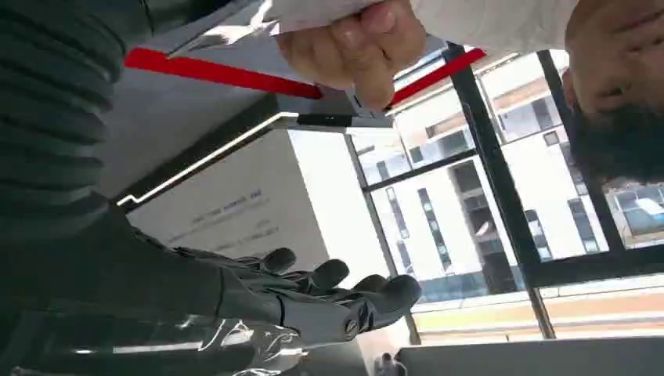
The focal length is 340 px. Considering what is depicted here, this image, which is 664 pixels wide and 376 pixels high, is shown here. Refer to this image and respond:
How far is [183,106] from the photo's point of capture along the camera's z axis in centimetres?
307.9

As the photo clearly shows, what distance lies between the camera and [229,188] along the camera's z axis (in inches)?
133.56

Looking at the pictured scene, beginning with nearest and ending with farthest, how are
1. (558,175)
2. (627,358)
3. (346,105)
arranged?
(346,105) < (627,358) < (558,175)

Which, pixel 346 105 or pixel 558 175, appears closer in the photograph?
pixel 346 105

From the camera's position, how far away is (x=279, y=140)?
10.247ft

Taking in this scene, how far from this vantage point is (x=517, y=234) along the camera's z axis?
10.649 feet

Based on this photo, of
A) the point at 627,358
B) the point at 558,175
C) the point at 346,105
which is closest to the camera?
the point at 346,105

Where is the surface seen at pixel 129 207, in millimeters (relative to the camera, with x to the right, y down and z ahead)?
(-2479, 206, 4111)

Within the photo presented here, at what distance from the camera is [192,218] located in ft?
11.937

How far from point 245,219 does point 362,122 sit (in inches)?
95.88

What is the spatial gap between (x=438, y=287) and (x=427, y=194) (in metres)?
1.033

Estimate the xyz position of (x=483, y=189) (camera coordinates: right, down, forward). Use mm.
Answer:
(1560, -4, 3491)

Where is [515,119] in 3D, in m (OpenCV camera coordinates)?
(1.759, -0.681, 3.235)

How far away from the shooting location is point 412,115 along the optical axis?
3.787 meters

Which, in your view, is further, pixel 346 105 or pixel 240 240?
pixel 240 240

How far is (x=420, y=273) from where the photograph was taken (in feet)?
12.445

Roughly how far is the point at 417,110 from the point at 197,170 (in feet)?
8.126

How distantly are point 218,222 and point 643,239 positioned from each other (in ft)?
12.629

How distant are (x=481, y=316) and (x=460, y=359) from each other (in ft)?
2.453

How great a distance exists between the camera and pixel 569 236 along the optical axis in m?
3.060

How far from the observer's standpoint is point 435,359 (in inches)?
120.00

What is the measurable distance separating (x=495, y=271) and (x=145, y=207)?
3.977m

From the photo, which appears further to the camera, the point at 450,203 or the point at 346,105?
the point at 450,203
